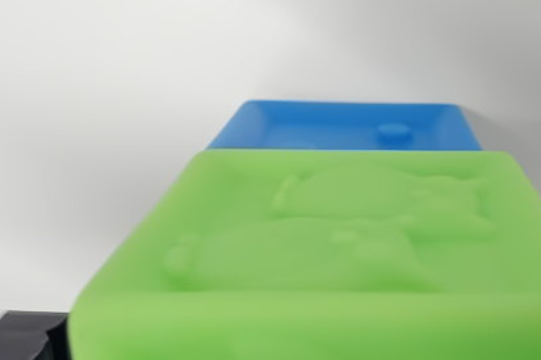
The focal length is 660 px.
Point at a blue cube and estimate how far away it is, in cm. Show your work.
Position in the image: (263, 122)
Edge pixels: (228, 123), (471, 127)
Size in pixels = √((471 − 228)² + (127 − 123)²) = 243 px
Actual size ≈ 5.5 cm
Distance from the camera = focal length × actual size ÷ size in pixels = 660 × 5.5 ÷ 243 = 14.9 cm
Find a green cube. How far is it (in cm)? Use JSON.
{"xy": [310, 310], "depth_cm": 6.7}
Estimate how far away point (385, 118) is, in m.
0.157
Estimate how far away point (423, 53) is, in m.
0.160
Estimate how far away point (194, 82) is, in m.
0.163
